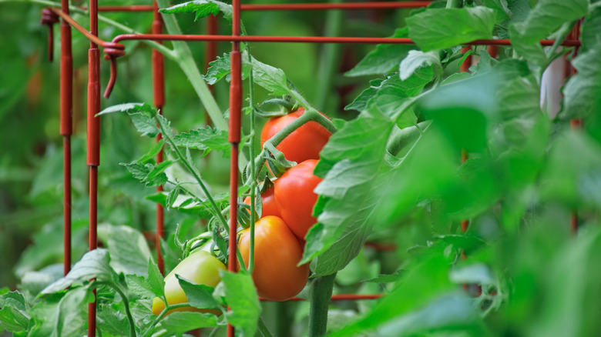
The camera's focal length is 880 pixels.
Which is further into the scene, the spot at 332,227 or the unripe green tomato seen at 191,272?
Answer:
The unripe green tomato seen at 191,272
Find the distance between the ripe red tomato seen at 275,259 and the camera. A rough figure will do. Don't use digits.
Answer:
Seventy-nine centimetres
Can you estimate how far the red wire joint seen at 112,57 is from the ripe red tomato seen at 275,259? A rough figure will do. Don't use digits.
Answer:
Twenty-three centimetres
camera to the green stem seen at 251,168 distance pls
A rough figure will do. Don't use digits.
Answer:
Seventy-seven centimetres
